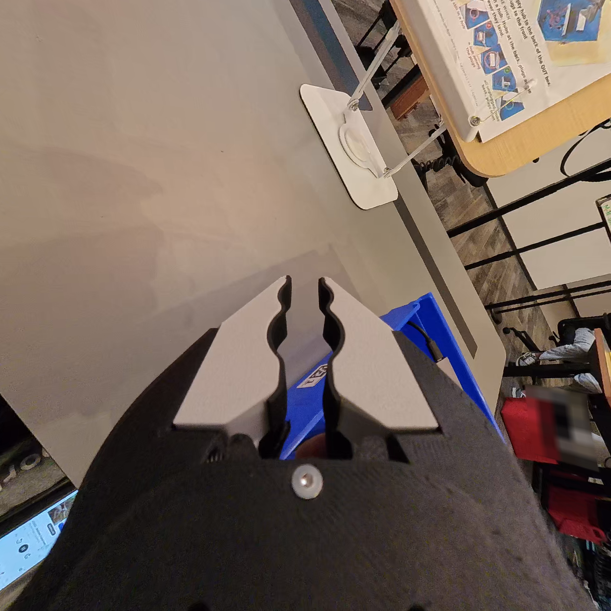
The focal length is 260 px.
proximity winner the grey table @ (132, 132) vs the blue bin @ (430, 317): grey table
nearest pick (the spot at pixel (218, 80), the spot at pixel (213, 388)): spot at pixel (213, 388)
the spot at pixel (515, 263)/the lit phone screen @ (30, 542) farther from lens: spot at pixel (515, 263)
